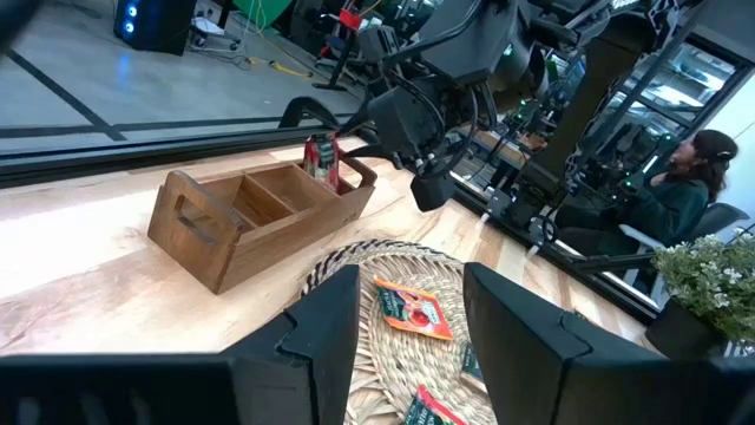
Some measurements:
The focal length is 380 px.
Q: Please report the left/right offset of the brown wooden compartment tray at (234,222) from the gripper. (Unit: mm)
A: 109 mm to the left
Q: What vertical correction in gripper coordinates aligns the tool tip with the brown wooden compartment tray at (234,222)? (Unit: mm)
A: 36 mm down
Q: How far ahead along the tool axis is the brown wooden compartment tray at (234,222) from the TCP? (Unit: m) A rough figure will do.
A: 0.14 m
